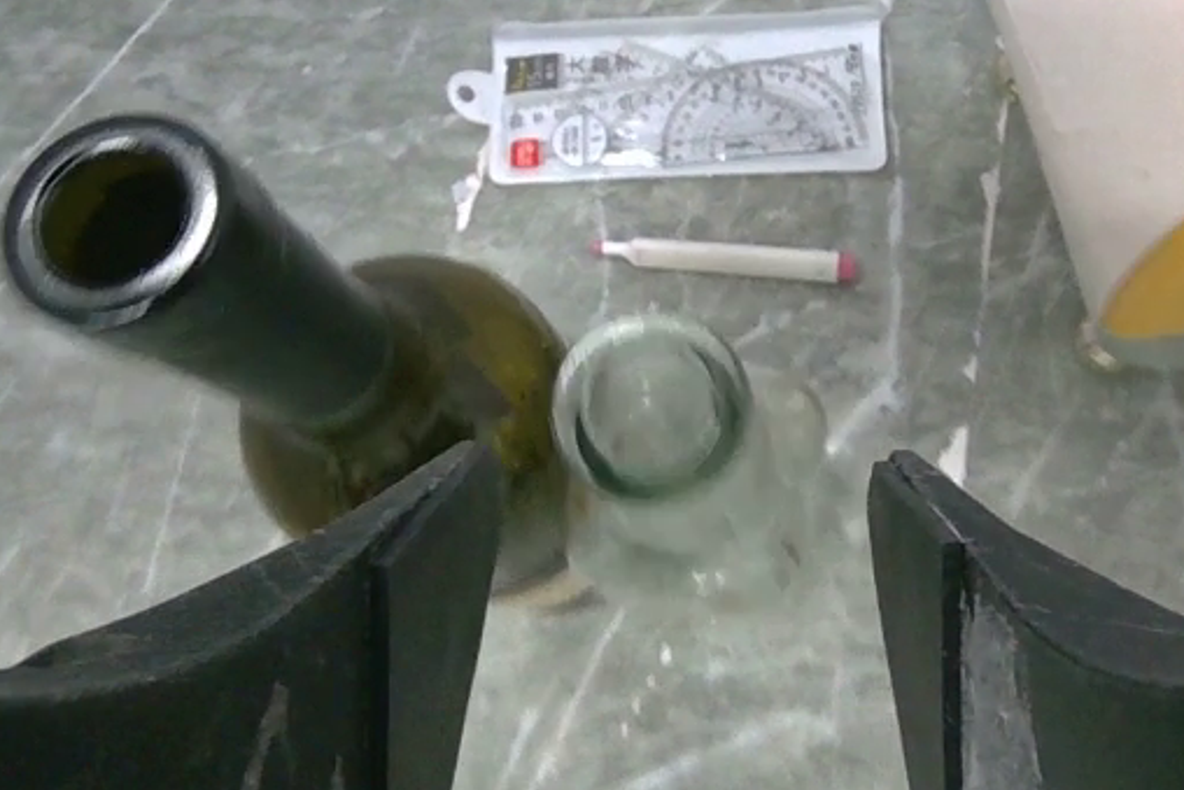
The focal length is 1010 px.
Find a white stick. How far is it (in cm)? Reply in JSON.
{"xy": [719, 257], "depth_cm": 42.6}
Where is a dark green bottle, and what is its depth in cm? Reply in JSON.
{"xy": [325, 376], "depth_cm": 16.4}
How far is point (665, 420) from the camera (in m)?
0.147
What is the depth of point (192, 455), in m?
0.418
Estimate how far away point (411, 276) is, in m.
0.211
